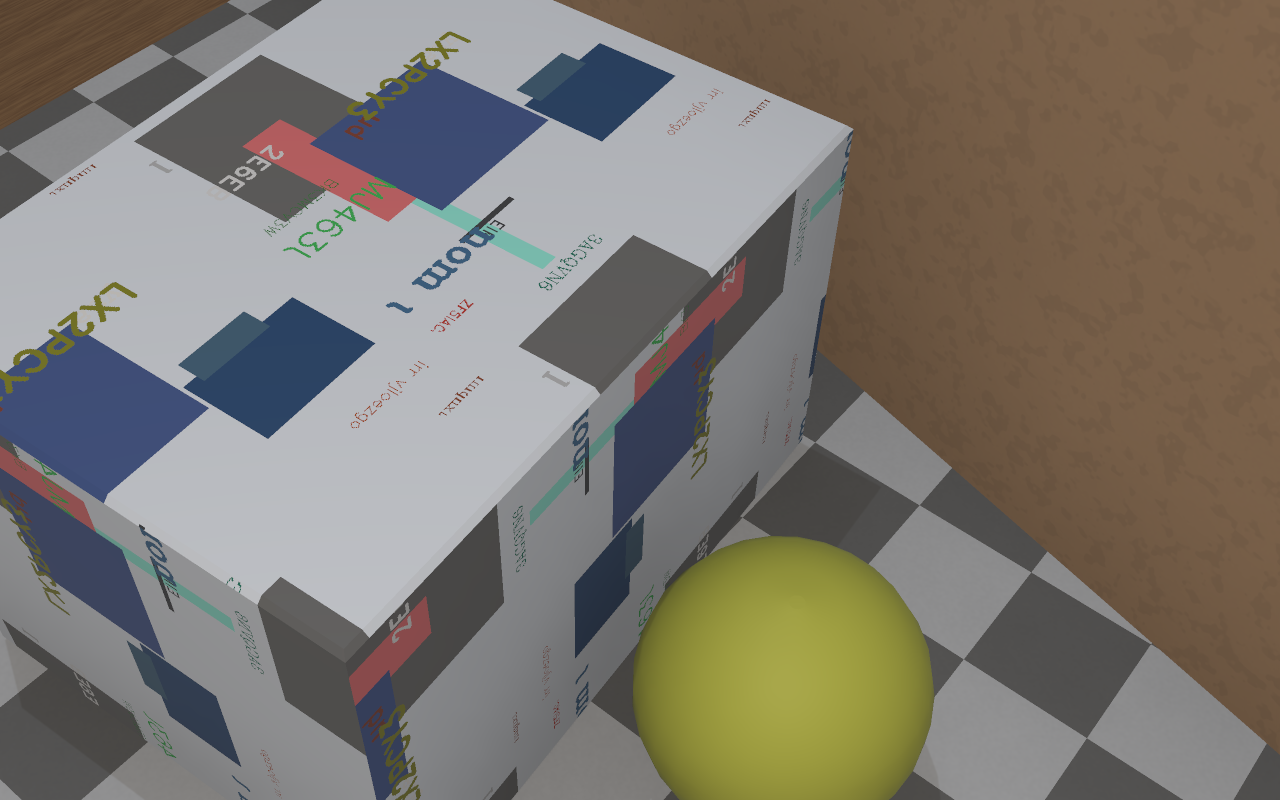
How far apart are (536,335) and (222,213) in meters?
0.045

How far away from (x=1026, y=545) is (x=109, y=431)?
0.472 ft

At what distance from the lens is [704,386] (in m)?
0.201

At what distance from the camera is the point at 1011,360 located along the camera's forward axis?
22.7 centimetres

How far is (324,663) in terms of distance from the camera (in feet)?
0.498

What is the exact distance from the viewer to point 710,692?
0.604ft

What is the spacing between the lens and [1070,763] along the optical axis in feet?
0.712

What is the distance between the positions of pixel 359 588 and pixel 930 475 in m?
0.125

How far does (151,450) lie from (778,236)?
84 millimetres

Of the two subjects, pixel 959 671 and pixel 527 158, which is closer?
pixel 527 158

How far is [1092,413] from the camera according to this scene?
0.218m

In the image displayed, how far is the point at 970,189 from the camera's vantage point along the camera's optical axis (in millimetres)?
217

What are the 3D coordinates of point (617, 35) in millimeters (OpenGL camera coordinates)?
(-3, 52, -217)

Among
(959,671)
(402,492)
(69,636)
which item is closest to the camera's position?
(402,492)

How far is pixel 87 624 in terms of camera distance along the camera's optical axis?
194mm

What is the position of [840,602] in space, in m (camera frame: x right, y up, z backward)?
(0.025, -0.025, -0.187)

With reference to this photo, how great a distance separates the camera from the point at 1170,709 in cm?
22.3

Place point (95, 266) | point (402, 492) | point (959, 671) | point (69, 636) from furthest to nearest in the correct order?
point (959, 671) → point (69, 636) → point (95, 266) → point (402, 492)

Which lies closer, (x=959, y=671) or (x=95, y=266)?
(x=95, y=266)

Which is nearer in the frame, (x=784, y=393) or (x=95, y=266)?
(x=95, y=266)

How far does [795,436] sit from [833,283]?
2.7 centimetres

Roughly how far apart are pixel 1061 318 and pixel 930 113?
0.035m

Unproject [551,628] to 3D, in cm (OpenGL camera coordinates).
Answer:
(-1.1, -2.9, -19.3)
